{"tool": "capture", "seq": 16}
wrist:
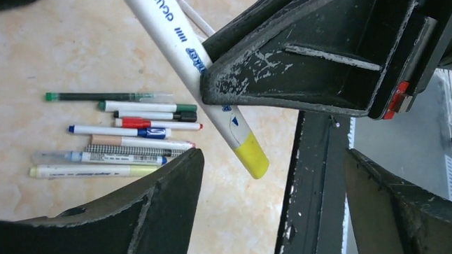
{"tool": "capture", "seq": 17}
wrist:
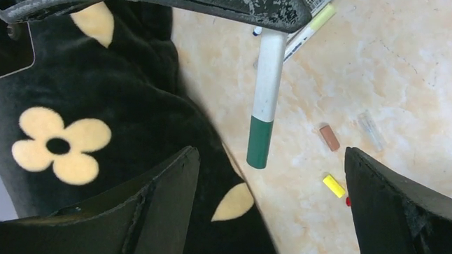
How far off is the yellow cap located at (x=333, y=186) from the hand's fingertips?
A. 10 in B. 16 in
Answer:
A
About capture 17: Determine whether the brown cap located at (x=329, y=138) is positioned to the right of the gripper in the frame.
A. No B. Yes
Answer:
B
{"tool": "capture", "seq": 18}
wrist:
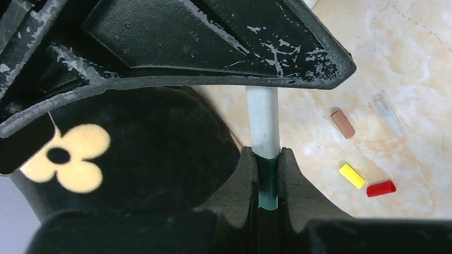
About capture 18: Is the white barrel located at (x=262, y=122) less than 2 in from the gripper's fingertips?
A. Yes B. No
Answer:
A
